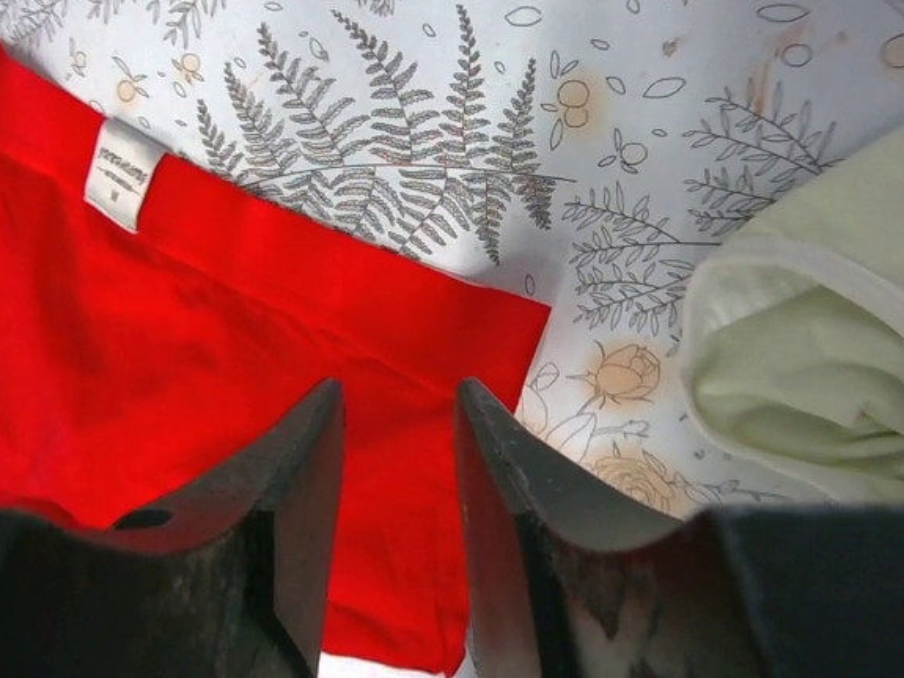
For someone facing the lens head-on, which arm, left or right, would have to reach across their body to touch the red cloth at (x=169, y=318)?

Left.

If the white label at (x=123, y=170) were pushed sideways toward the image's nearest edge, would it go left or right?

Left.

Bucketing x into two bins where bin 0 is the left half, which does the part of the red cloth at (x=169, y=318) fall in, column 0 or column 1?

Column 0.

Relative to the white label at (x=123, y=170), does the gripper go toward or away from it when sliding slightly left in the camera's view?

Toward.

